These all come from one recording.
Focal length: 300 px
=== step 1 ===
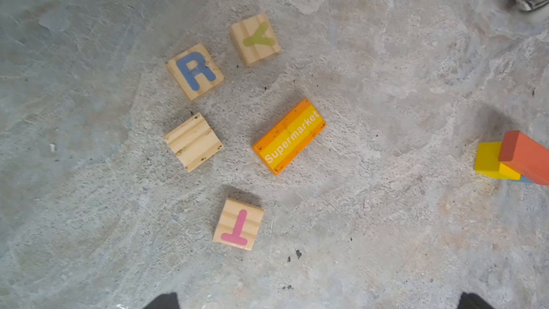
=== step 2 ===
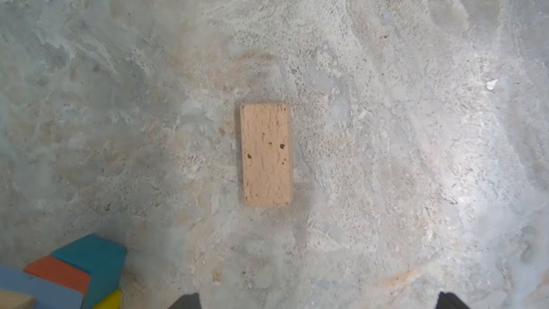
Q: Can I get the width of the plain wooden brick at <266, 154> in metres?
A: 0.031
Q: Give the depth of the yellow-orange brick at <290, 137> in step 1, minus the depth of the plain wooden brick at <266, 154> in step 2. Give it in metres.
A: 0.055
